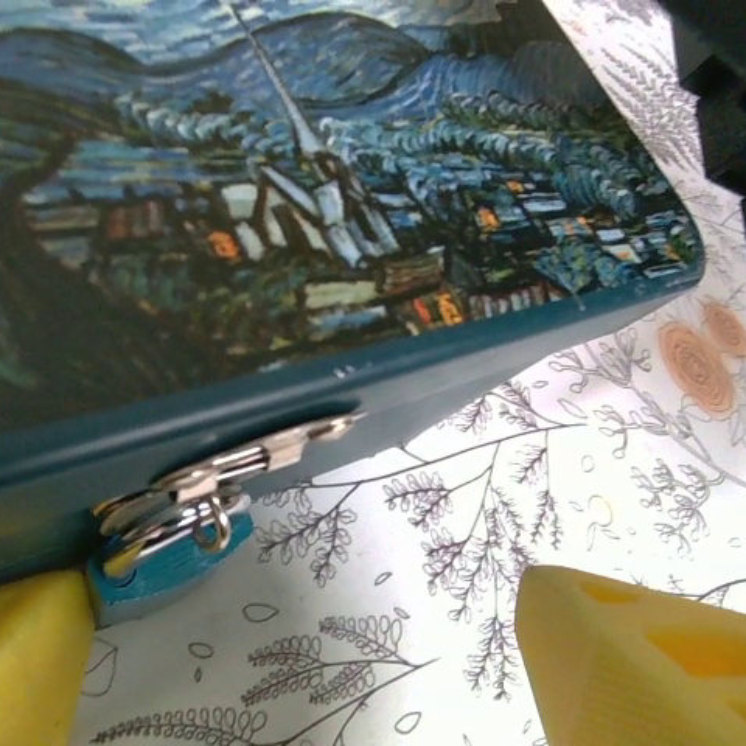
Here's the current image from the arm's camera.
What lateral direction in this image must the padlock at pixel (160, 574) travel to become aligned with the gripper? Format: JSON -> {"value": "right"}
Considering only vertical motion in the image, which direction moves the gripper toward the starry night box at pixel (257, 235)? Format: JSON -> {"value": "up"}
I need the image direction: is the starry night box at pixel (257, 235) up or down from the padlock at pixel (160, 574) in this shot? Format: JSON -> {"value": "up"}
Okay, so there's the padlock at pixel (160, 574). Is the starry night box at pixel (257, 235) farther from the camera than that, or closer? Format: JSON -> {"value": "closer"}
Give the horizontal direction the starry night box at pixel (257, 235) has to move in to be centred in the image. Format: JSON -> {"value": "right"}
